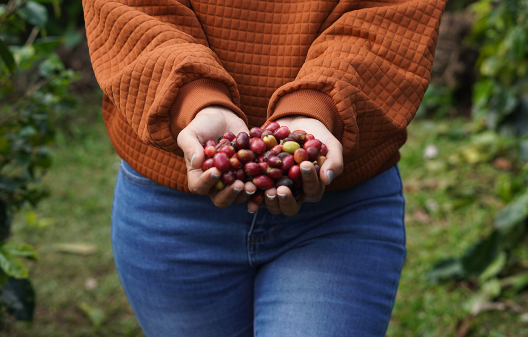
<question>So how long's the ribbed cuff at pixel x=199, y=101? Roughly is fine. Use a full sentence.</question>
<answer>The real-world length of the ribbed cuff at pixel x=199, y=101 comes to approximately 9cm.</answer>
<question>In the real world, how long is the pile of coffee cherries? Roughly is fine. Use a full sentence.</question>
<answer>Measured end to end, the pile of coffee cherries is approximately 16cm.</answer>
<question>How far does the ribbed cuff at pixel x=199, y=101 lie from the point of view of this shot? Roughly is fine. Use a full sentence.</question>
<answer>The image puts the ribbed cuff at pixel x=199, y=101 at a depth of 85cm.</answer>
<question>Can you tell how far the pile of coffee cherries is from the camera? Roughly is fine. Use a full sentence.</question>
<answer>In this image, the depth of the pile of coffee cherries is roughly 86cm.</answer>
